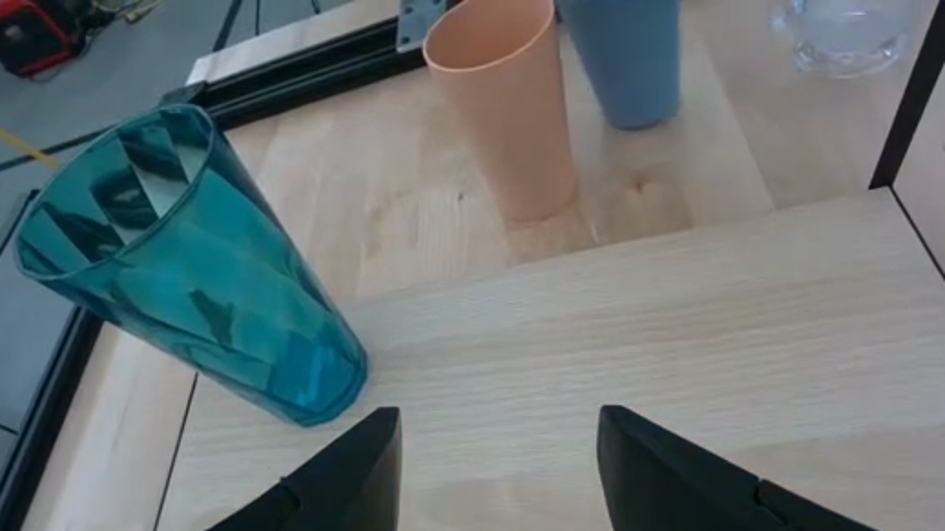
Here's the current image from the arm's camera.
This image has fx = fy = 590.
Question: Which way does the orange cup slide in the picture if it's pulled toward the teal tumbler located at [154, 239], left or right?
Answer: left

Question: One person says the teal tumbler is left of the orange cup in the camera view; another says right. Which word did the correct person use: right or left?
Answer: left

